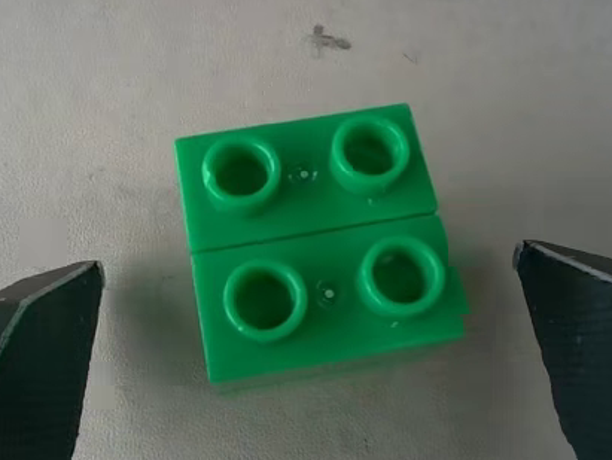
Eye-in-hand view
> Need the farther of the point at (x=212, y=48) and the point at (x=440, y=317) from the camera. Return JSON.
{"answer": "point at (x=212, y=48)"}
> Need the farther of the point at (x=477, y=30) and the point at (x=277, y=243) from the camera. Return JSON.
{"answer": "point at (x=477, y=30)"}
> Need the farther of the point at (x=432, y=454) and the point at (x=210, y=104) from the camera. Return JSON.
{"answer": "point at (x=210, y=104)"}
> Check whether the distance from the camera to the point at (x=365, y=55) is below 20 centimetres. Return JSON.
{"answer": true}
